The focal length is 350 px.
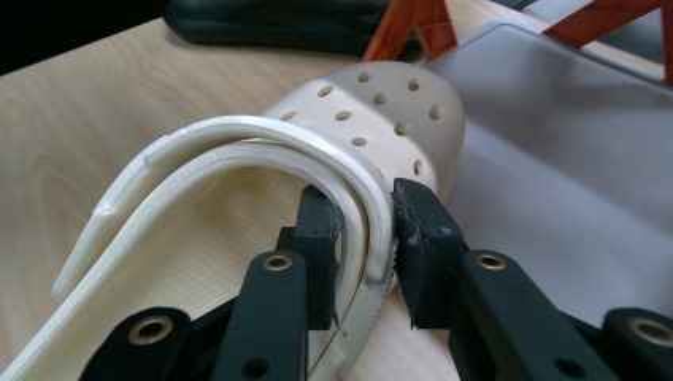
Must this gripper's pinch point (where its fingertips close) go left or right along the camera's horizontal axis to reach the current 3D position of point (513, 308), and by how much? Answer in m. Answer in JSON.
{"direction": "right", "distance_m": 0.021}

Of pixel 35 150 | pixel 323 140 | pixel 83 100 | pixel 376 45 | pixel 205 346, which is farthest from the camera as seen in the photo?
pixel 83 100

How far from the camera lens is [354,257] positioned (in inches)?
3.63

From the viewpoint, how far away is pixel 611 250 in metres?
0.197

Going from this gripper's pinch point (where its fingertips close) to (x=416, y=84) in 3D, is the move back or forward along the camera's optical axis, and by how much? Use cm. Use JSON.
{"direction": "forward", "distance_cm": 6.1}

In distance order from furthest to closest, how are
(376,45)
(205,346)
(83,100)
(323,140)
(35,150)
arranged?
(83,100) → (35,150) → (376,45) → (323,140) → (205,346)

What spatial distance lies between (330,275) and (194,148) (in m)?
0.059

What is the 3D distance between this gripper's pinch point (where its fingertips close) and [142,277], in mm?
81

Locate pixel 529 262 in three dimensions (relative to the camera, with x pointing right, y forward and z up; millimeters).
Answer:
(110, 195, -41)

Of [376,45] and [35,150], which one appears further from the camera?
[35,150]

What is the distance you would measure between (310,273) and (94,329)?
80 millimetres

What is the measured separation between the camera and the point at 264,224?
14.2cm

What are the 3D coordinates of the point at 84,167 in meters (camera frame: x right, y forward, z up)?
(-0.191, 0.261, 0.018)

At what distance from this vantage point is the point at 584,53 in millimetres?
314

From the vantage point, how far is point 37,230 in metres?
0.229

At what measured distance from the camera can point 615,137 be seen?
0.251 meters

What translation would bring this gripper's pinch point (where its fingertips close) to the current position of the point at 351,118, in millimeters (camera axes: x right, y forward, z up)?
(-1, 49, 42)

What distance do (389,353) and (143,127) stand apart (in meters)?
0.256

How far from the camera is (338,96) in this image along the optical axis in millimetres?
166

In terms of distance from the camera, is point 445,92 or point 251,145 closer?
point 251,145

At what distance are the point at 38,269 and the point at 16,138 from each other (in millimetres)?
140

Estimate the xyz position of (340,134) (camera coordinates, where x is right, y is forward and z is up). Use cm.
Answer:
(0.3, 15.5, 2.6)

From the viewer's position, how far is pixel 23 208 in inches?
9.44

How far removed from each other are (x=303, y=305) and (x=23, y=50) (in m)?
0.471

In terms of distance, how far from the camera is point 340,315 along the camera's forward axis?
93 mm

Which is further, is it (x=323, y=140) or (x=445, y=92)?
(x=445, y=92)

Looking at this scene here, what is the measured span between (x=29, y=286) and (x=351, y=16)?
316mm
